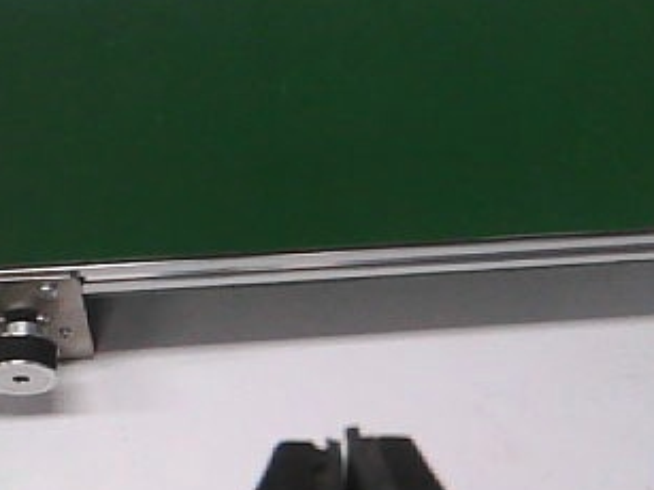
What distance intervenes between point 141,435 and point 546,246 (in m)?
0.181

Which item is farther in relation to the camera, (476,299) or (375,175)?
(476,299)

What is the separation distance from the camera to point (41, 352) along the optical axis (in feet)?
1.314

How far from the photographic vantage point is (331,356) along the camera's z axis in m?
0.454

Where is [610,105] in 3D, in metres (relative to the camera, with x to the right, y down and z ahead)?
(0.121, -0.059, 0.447)

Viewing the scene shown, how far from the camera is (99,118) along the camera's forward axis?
429 millimetres

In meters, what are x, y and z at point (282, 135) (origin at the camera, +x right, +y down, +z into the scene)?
(-0.018, -0.045, 0.429)

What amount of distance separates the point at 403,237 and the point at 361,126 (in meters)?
0.057

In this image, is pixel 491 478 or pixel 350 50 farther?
pixel 350 50

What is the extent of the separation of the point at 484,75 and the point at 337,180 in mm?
86

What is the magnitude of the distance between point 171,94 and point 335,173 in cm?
7.8

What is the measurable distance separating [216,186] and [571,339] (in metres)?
0.174

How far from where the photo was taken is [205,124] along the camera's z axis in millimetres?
431

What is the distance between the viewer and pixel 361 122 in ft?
1.428

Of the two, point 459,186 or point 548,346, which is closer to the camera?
point 459,186

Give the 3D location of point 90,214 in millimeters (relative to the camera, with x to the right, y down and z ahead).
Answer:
(-91, -12, 405)

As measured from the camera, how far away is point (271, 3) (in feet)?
1.539

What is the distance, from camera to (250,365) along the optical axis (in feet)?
1.473

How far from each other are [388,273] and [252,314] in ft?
0.255

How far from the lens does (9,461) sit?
420 millimetres

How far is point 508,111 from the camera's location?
442 millimetres
